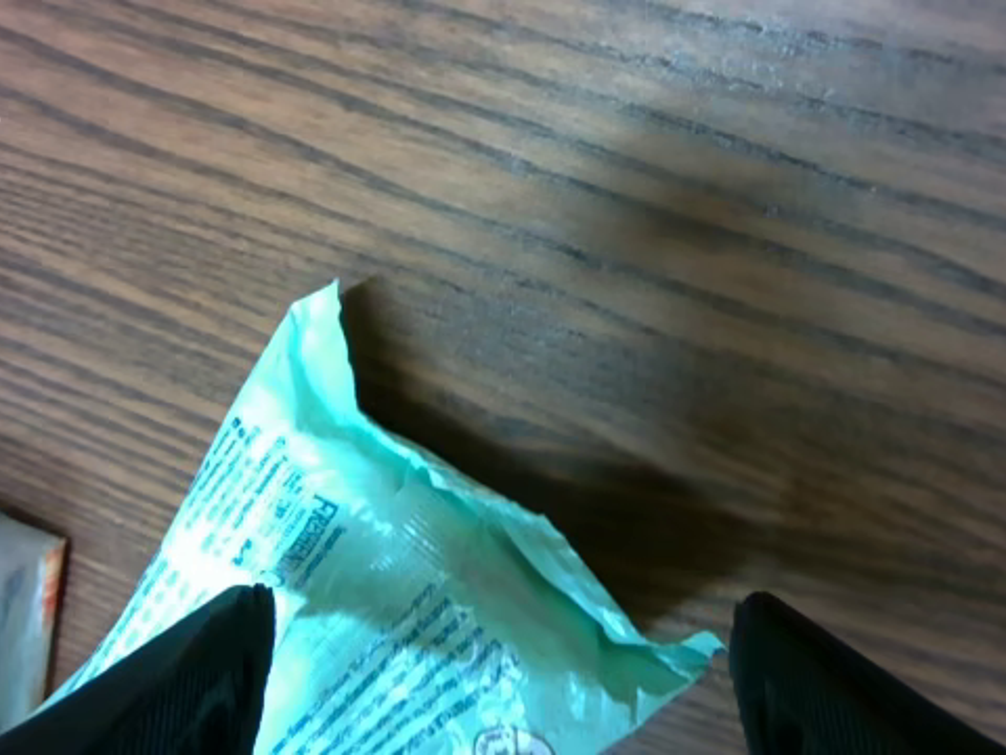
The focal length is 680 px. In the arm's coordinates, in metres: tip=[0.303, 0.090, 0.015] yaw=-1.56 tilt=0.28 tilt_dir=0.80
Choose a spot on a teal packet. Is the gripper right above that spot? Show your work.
Teal packet: pixel (462, 649)
Going straight down, the gripper lands at: (503, 624)
Offset right in the image ≈ -0.006 m
Offset up in the image ≈ -0.004 m
Image right, in the arm's axes = (cos(yaw), sin(yaw)) = (cos(-1.56), sin(-1.56)) = (0.011, -1.000)
Image up, in the arm's axes = (-sin(yaw), cos(yaw)) = (1.000, 0.011)
Move = offset right × image right + offset up × image up = -0.006 × (0.011, -1.000) + (-0.004) × (1.000, 0.011) = (-0.004, 0.006) m
Goal = tip + move = (0.303, 0.090) + (-0.004, 0.006) = (0.299, 0.096) m
Length of the move = √((-0.004)² + 0.006²) = 0.007 m
Lined up (within 0.02 m)? 0.007 < 0.02, so yes
